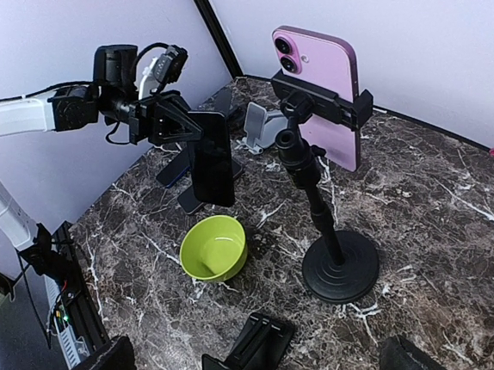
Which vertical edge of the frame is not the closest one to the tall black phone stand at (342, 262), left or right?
left
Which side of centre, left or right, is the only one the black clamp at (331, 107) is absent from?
left
